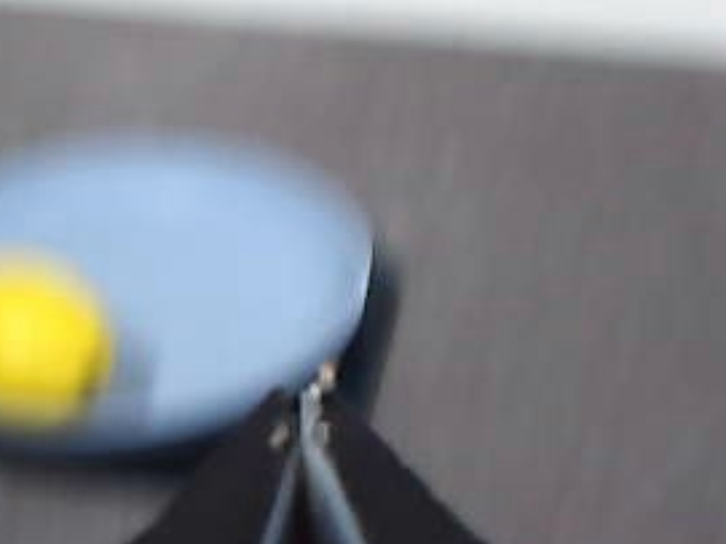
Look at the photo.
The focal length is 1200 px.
**Question:** What's the depth to the lemon at pixel [17, 336]? (Unit: mm) Just the number.
**Answer:** 404

**Question:** Calculate the distance from the lemon at pixel [17, 336] to the surface at [290, 272]. (Unit: mm) Just the number.
**Answer:** 134

**Question:** Which is closer to the camera if you compare the surface at [156, 38] and the plate at pixel [204, 250]?
**Answer:** plate at pixel [204, 250]

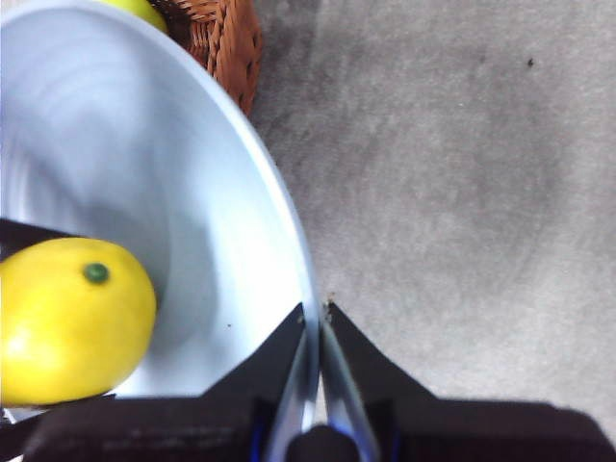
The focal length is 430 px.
**Question:** What's the depth to the surface at [121, 204]? (Unit: mm) Just the number.
**Answer:** 183

**Question:** Calculate the distance from the lemon at pixel [67, 322] to the surface at [282, 144]. (Unit: mm) Just the number.
**Answer:** 191

**Question:** Which is closer to the camera if you compare the plate at pixel [145, 164] and the surface at [282, 144]?
**Answer:** plate at pixel [145, 164]

